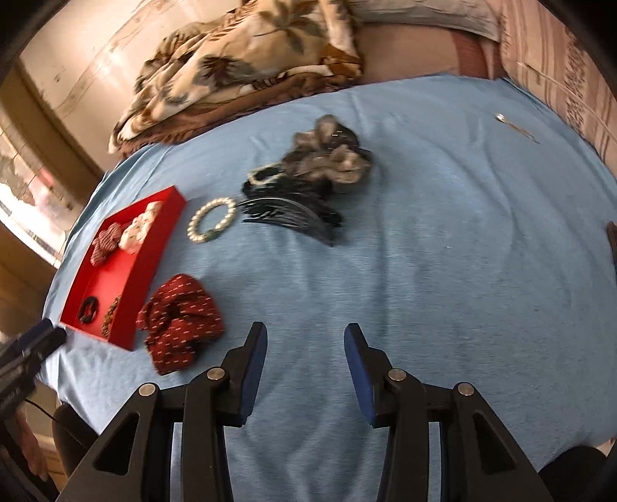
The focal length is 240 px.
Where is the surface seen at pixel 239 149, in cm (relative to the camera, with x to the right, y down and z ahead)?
(-11.0, -19.8, 35.7)

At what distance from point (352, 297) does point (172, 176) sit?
43.0cm

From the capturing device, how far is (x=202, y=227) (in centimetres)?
27.4

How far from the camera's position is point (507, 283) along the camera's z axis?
0.13 m

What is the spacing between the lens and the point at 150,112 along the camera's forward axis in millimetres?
430

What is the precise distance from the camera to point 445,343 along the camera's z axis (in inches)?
5.11

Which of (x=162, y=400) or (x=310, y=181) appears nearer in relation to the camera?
(x=162, y=400)

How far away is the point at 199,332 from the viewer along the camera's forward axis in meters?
0.17

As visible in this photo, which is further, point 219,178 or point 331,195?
point 219,178

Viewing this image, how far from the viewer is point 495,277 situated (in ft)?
0.45

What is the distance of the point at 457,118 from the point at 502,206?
18.5cm

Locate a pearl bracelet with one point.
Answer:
[212,224]

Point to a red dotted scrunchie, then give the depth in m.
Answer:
(181, 323), 0.166 m

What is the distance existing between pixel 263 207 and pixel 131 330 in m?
0.20

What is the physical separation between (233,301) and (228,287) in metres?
0.02

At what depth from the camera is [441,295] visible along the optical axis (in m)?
0.15

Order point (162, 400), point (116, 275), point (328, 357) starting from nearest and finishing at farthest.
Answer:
1. point (162, 400)
2. point (328, 357)
3. point (116, 275)

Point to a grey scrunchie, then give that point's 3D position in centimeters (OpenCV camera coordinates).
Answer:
(328, 158), at (2.2, -9.9, 20.3)

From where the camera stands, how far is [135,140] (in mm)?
556

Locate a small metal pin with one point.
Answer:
(515,124)

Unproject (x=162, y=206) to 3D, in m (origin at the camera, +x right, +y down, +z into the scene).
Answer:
(-0.194, -0.081, 0.272)
